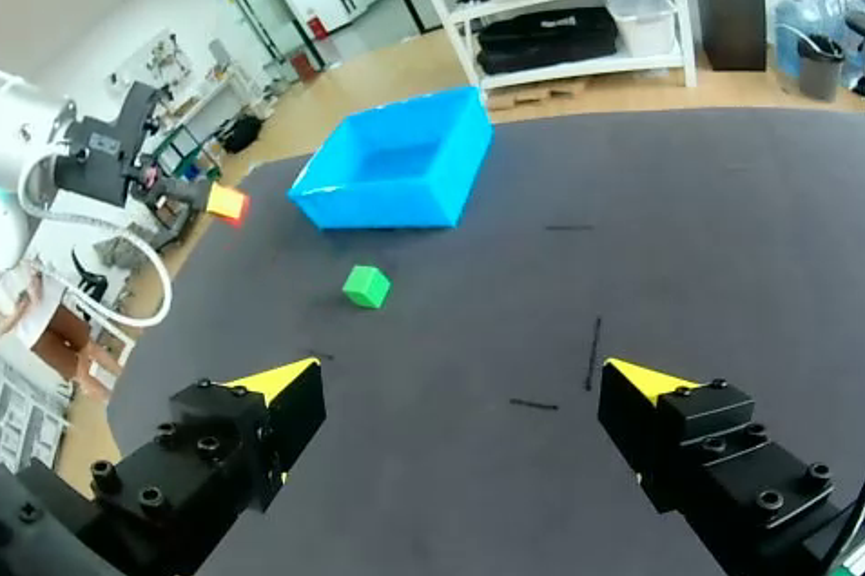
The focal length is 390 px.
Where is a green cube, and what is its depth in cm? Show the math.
Position in the image: (367, 288)
Endpoints: (346, 276), (387, 297)
Apparent size = sqrt((387 - 346)^2 + (297 - 276)^2) = 46 px
Actual size ≈ 4.6 cm
Depth = focal length * actual size / apparent size = 390 * 4.6 / 46 = 39.0 cm
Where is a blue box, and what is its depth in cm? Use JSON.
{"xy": [394, 165], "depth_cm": 53.1}
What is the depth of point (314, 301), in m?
0.416
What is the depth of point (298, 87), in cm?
411.8
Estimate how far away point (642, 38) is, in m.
1.453
